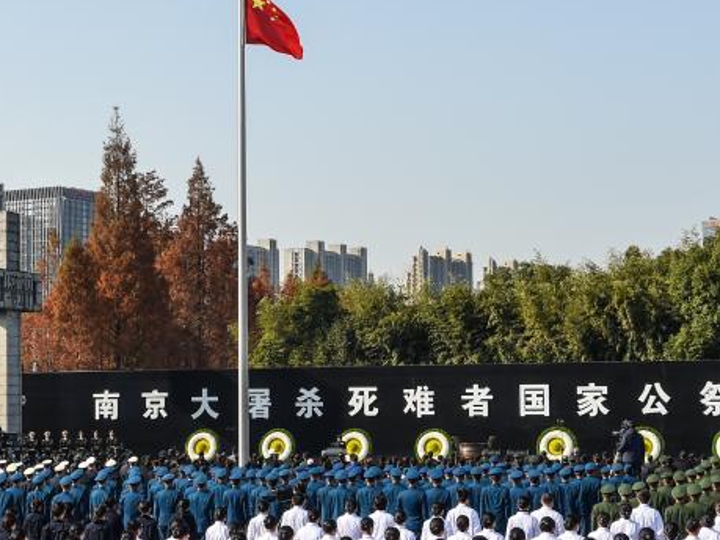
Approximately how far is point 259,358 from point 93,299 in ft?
38.2

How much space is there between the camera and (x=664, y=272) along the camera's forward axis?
166 feet

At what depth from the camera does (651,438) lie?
105 feet

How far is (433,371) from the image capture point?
110ft

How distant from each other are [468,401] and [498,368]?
102 cm

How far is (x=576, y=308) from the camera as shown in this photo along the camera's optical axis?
49.1m

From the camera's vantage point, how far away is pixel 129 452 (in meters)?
32.5

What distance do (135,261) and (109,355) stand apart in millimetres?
3881

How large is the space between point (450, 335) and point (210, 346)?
12468mm

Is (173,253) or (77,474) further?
(173,253)

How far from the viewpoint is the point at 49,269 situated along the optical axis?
231 ft

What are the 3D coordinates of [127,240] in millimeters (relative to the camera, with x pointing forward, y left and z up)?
(56261, 9218, 1150)

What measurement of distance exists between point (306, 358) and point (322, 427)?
29064 mm

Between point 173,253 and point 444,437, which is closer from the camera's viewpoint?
point 444,437

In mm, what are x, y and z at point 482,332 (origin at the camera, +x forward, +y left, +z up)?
(53743, -4559, -2325)

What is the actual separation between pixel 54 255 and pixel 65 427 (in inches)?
1453

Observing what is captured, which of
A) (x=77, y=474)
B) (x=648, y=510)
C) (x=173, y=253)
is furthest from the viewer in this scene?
(x=173, y=253)

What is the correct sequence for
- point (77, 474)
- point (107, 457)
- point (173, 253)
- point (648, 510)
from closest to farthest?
point (648, 510) → point (77, 474) → point (107, 457) → point (173, 253)

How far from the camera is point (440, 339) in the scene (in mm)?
54777

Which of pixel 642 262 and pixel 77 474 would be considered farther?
pixel 642 262

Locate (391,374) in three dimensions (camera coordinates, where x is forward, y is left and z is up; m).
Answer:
(33.67, -0.73, -2.46)

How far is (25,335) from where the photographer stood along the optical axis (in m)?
68.3

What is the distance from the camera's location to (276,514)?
52.1ft
